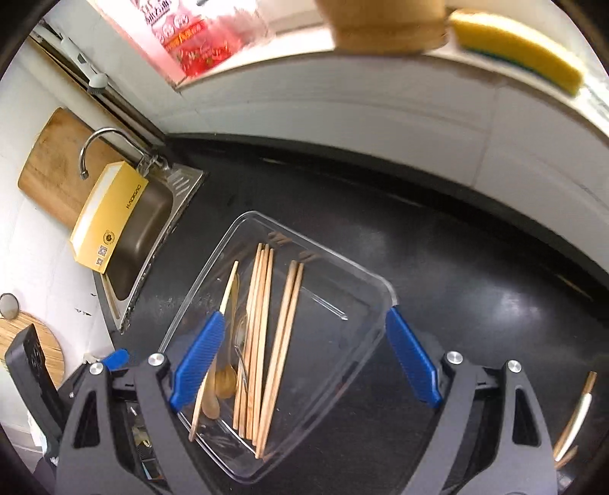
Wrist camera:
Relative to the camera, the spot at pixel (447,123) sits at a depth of 5.6 inches.
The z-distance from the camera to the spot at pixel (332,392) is 8.0 inches.
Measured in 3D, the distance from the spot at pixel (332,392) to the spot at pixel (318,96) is 11.7 inches.
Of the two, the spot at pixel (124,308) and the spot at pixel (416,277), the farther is the spot at pixel (124,308).
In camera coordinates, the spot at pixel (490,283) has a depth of 7.2 inches.
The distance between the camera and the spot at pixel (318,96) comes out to 7.7 inches.
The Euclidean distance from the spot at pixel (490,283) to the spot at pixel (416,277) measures 3.4 inches.
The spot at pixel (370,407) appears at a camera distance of 7.3 inches.
